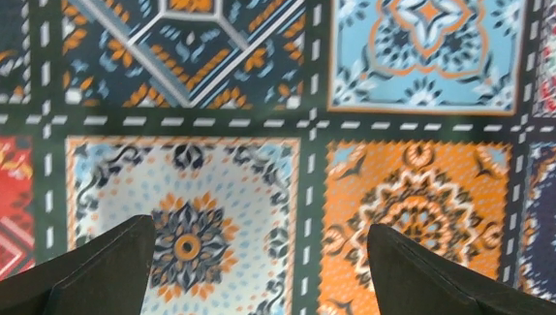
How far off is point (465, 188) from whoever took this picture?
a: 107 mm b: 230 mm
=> b
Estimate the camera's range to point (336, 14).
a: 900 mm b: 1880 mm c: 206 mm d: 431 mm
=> c
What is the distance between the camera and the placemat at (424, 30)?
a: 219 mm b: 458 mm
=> a
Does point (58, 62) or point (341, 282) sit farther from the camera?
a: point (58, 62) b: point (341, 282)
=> b
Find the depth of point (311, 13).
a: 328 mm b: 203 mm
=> b
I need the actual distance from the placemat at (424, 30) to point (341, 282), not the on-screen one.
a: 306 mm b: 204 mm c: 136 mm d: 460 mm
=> c
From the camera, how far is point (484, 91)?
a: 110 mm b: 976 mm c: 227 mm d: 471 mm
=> c
